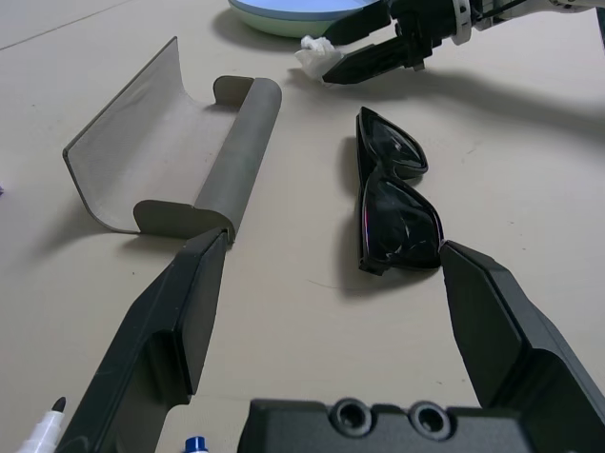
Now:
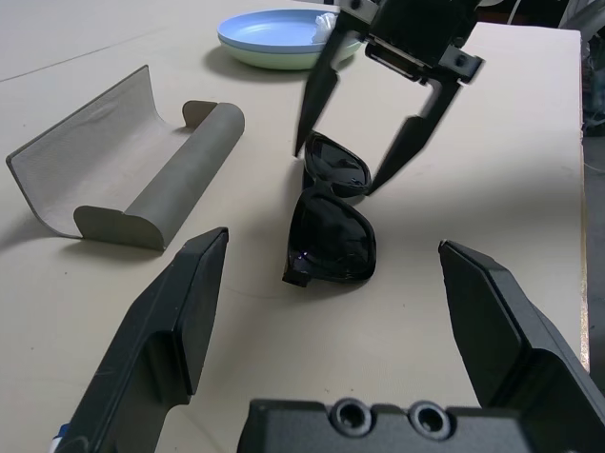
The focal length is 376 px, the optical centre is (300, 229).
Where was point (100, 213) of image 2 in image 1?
[166, 207]
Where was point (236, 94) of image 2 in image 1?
[256, 65]
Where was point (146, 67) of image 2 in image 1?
[175, 38]
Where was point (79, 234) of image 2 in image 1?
[136, 229]
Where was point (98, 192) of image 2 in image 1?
[143, 181]
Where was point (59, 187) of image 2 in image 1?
[108, 179]
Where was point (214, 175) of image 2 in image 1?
[262, 157]
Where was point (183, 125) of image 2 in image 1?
[213, 102]
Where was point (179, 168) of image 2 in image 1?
[236, 154]
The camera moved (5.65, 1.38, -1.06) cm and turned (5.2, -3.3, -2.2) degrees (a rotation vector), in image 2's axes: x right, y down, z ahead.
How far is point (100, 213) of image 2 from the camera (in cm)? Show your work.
Match in image 1: (166, 207)
Lens distortion: small
With the camera's turn undone = (166, 207) rotated by (-5.2, 3.3, 2.2) degrees = (190, 237)
Parallax in x = 190 - 100 = 90 px
Pixels from centre = 190 - 300 = -110 px
Depth = (focal length * move right - pixels from centre * move ahead) / parallax = (376 * 5.65 - (-110) * (-1.06)) / 90 = (2124.4 - 116.6) / 90 = 2007.8 / 90 = 22.3 cm
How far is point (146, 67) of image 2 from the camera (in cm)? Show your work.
Match in image 1: (175, 38)
Lens distortion: small
With the camera's turn undone = (175, 38) rotated by (-5.2, 3.3, 2.2) degrees = (209, 78)
Parallax in x = 209 - 146 = 63 px
Pixels from centre = 209 - 300 = -91 px
Depth = (focal length * move right - pixels from centre * move ahead) / parallax = (376 * 5.65 - (-91) * (-1.06)) / 63 = (2124.4 - 96.46) / 63 = 2027.94 / 63 = 32.2 cm
